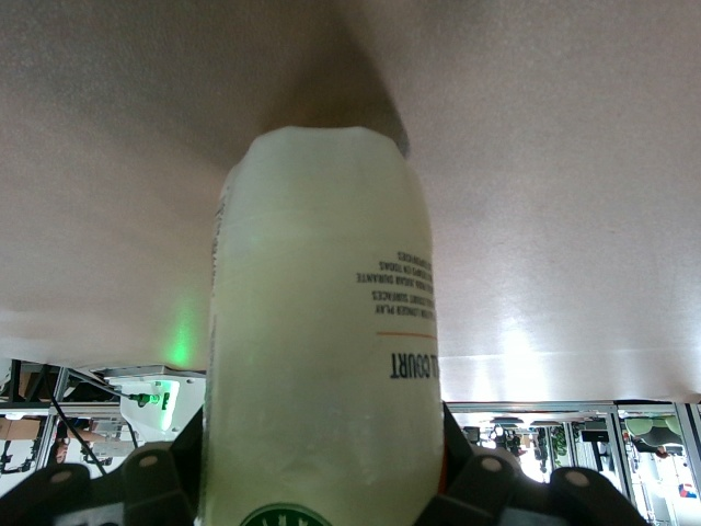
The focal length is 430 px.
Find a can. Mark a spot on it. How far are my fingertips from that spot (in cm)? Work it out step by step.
Where the fingertips would meet: pixel (327, 428), depth ≈ 16.4 cm
Can: pixel (323, 319), depth ≈ 10.4 cm
Forward = object depth - fingertip depth = 10.4 - 16.4 = -6.0 cm
Right of the fingertips ≈ 0.3 cm
Down from the fingertips ≈ -5.0 cm
Distance = sqrt(forward^2 + right^2 + down^2) = sqrt((-6.0)^2 + 0.3^2 + (-5.0)^2) = 7.8 cm
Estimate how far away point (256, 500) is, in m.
0.10
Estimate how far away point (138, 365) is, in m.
0.68
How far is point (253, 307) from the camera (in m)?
0.11
